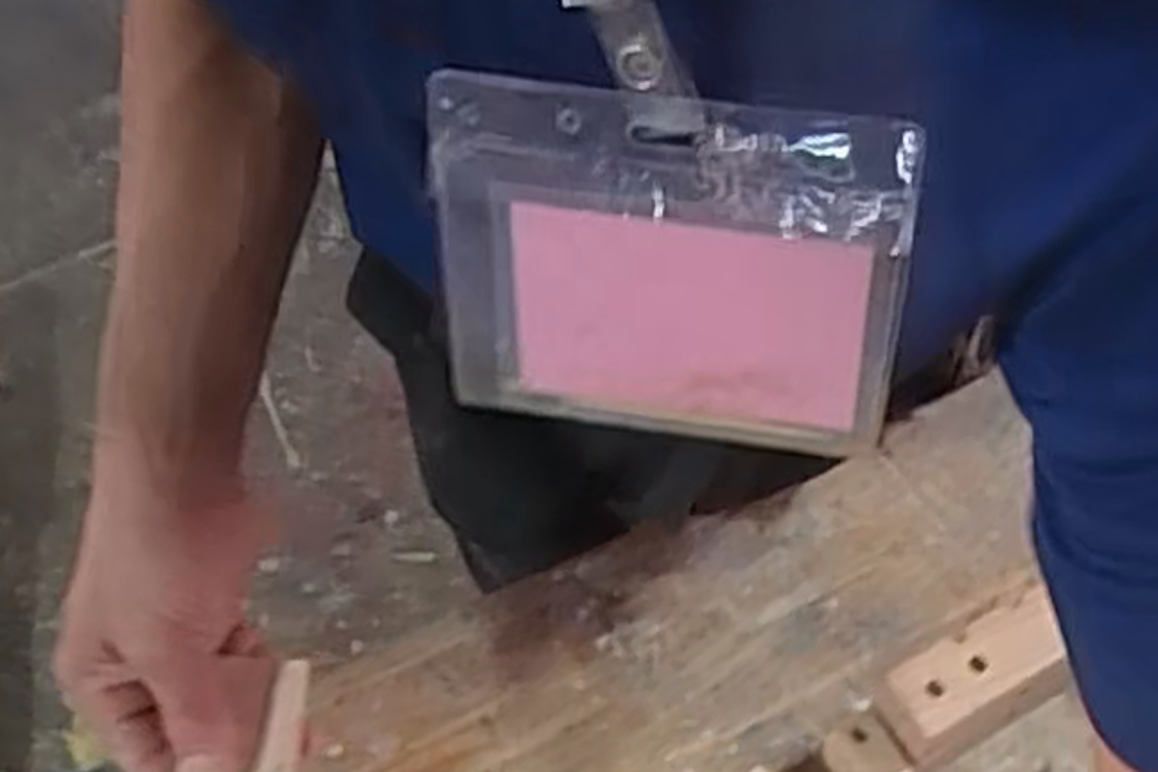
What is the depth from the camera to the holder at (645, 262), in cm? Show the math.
Edges: (439, 236), (907, 288)
Real size parallel to the image plane ≈ 10.2 cm
Size in pixels = √((907 - 439)² + (288 - 236)²) = 471 px
Focal length ≈ 1260 px
Distance = focal length · real size / size in pixels = 1260 · 10.2 / 471 = 27.3 cm
